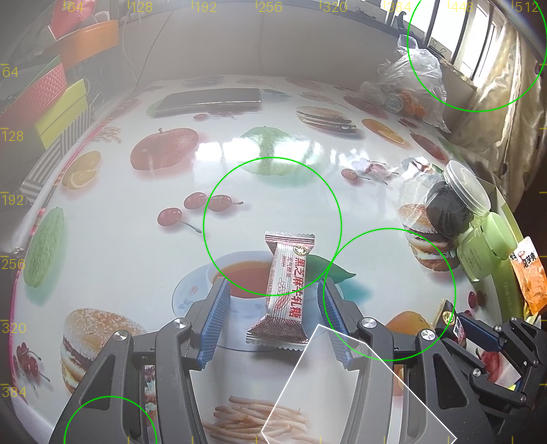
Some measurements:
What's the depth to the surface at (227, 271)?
13.4 cm

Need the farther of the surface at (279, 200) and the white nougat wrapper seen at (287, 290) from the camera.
The surface at (279, 200)

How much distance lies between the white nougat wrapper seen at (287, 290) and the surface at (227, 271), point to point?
4.4 cm

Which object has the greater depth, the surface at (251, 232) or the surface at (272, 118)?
The surface at (272, 118)

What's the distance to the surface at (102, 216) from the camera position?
14.3 cm

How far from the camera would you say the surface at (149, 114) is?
24.8 cm

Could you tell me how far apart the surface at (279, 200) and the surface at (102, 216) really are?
16.1 cm

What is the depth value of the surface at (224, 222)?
15.4 cm

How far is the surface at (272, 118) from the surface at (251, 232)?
18.1 cm

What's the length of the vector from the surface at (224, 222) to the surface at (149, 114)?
25.0 cm

